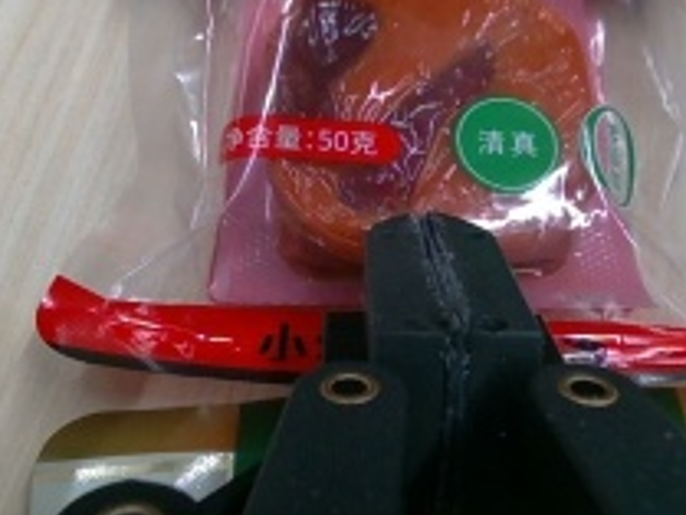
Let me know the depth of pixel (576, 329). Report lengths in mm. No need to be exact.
~107 mm
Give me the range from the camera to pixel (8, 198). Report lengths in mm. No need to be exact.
~132 mm
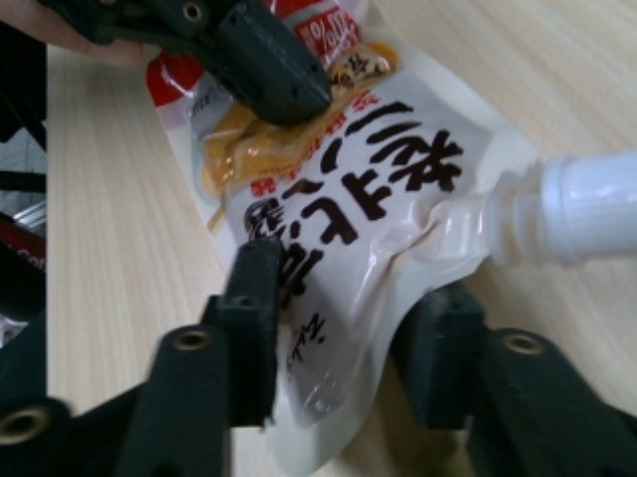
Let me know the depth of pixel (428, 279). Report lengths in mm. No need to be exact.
~79 mm
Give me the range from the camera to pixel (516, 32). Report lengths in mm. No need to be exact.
~144 mm
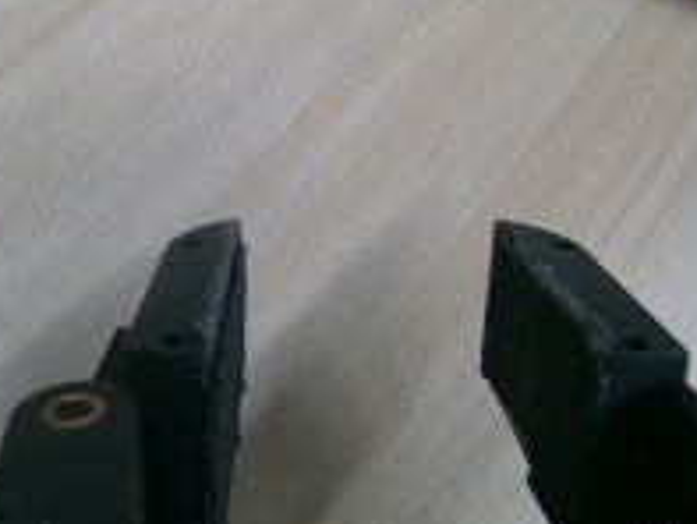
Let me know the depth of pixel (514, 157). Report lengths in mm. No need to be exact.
~156 mm
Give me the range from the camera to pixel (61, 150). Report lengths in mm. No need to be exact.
~136 mm
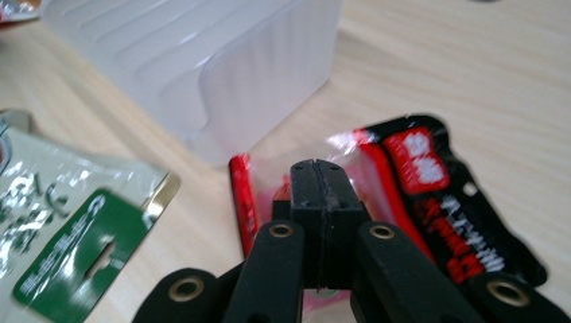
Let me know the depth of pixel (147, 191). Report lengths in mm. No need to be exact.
~191 mm
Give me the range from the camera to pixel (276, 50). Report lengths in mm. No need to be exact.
~157 mm
